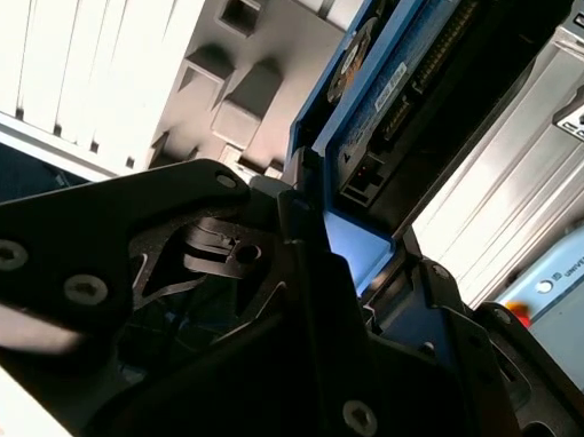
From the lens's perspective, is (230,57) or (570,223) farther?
(570,223)

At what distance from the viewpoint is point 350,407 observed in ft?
0.222

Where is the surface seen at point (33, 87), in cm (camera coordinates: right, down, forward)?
(-25.7, -13.0, 46.6)

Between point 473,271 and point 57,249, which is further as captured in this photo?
point 473,271

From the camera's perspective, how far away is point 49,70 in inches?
17.92

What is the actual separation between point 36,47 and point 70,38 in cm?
3.7

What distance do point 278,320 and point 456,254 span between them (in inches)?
18.67

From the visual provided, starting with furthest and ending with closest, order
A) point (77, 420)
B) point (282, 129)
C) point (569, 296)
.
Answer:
1. point (569, 296)
2. point (282, 129)
3. point (77, 420)

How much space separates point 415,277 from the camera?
127 mm

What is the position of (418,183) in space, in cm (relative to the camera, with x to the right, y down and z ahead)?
(3.6, -1.0, 12.9)

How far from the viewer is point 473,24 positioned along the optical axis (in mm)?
110

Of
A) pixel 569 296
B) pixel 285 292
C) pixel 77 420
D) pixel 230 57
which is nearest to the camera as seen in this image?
pixel 77 420

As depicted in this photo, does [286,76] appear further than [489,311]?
Yes

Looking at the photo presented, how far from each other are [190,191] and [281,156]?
371 millimetres

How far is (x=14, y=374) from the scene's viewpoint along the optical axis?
6.6cm

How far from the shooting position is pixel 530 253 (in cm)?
50.7

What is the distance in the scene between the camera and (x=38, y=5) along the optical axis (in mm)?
424

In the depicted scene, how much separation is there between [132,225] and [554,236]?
0.521m

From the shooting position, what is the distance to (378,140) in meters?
0.128

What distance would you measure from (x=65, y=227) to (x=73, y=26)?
42.6 cm

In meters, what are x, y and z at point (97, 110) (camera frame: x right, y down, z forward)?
(-0.196, -0.109, 0.471)

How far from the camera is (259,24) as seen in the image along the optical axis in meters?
0.406

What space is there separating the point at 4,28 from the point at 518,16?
0.479 m
